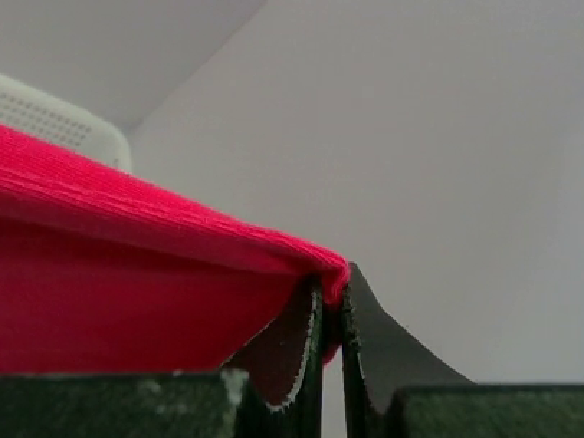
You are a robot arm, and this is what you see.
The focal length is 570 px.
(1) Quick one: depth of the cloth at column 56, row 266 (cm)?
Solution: Roughly 15 cm.
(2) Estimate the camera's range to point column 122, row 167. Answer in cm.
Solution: Roughly 79 cm.
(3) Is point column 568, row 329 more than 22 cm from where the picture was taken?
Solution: Yes.
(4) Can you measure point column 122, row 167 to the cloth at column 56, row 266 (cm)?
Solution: Roughly 68 cm.
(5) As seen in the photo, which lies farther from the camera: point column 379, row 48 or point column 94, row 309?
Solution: Point column 379, row 48.
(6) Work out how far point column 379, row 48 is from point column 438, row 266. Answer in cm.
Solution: Roughly 23 cm.
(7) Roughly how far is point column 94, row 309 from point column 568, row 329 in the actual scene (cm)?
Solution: Roughly 31 cm.
